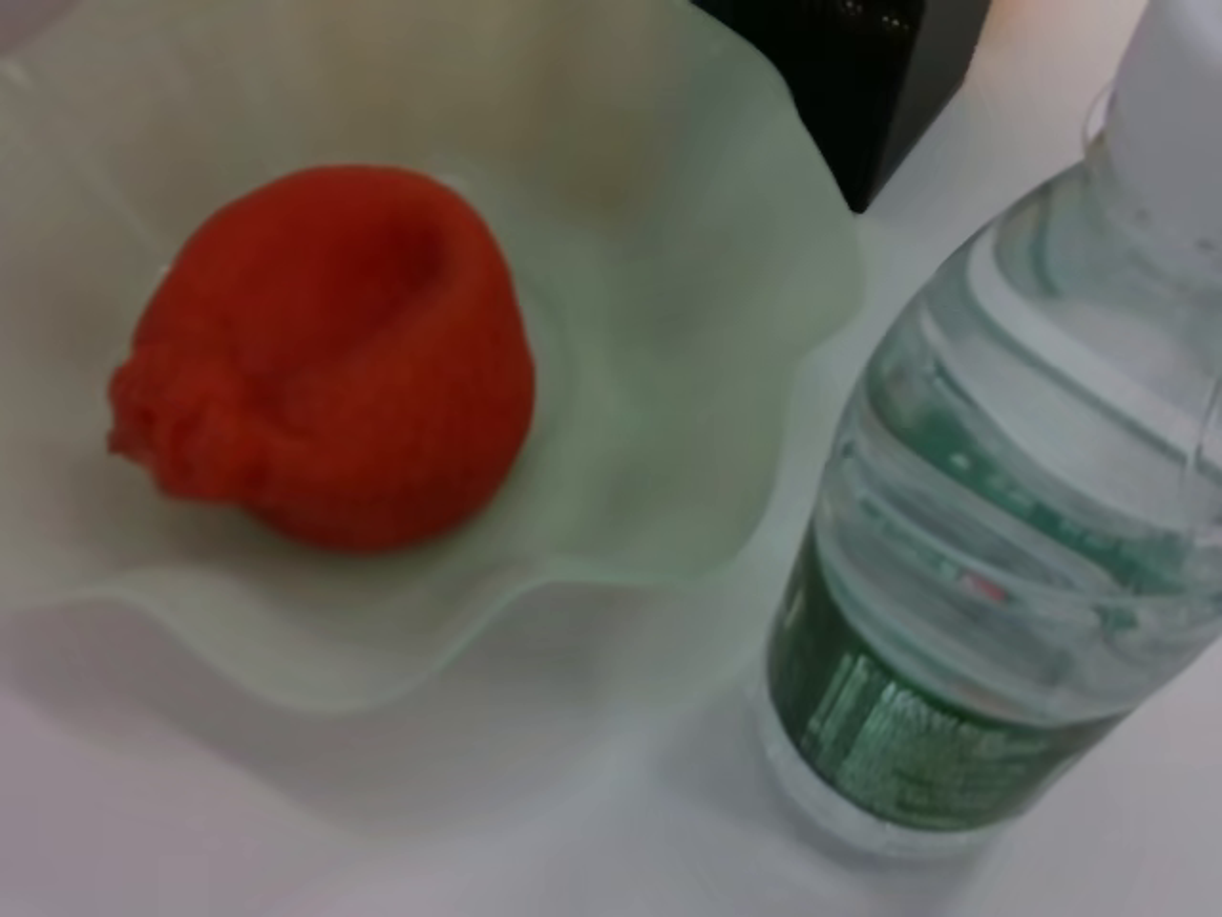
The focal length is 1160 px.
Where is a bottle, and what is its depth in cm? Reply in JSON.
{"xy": [995, 574], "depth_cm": 15.2}
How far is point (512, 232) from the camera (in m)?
0.333
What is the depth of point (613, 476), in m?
0.288
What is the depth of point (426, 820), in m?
0.243
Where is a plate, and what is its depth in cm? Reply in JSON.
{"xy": [631, 383], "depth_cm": 30.5}
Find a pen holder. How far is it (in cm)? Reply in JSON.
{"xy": [862, 79], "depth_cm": 30.4}
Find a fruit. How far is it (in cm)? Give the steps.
Pixel: (323, 363)
Endpoints: (162, 285), (527, 422)
Size in the image = sqrt((527 - 162)**2 + (422 - 285)**2) = 390 px
Actual size ~ 8.3 cm
Depth = focal length * actual size / size in the image = 1160 * 8.3 / 390 = 24.7 cm
